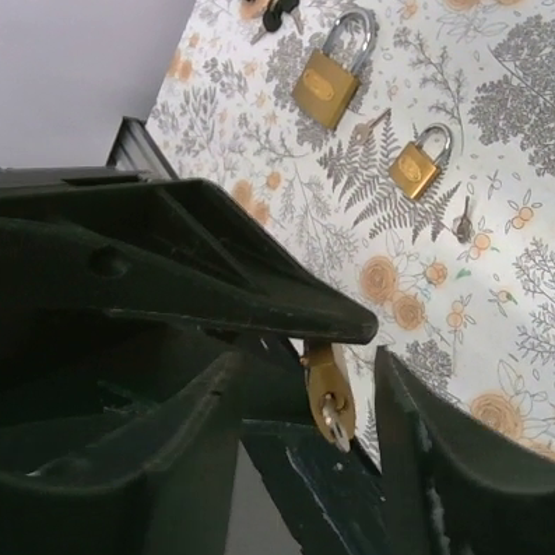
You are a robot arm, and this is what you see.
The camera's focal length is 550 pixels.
range to the small key located at <362, 130> (cm) ... 48
the brass padlock located at <413, 172> long side (cm) ... 6
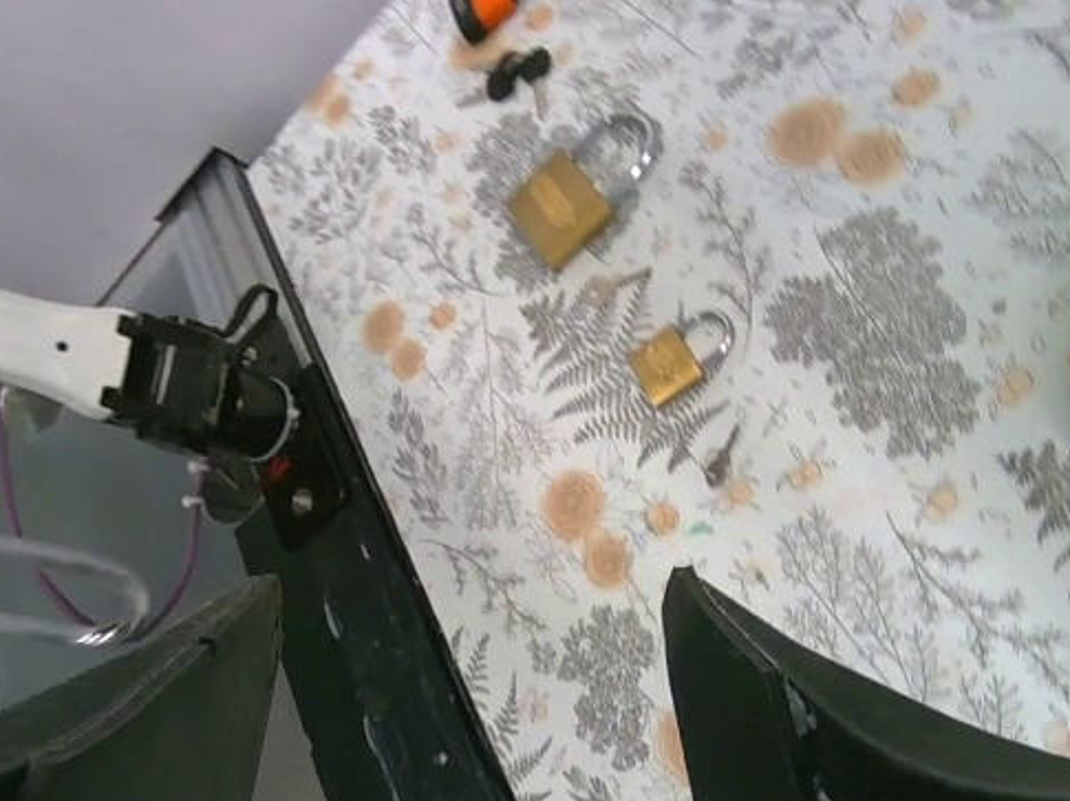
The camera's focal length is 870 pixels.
range to the padlock located at <561, 208> (cm) ... 53
the padlock located at <561, 208> long side (cm) ... 10
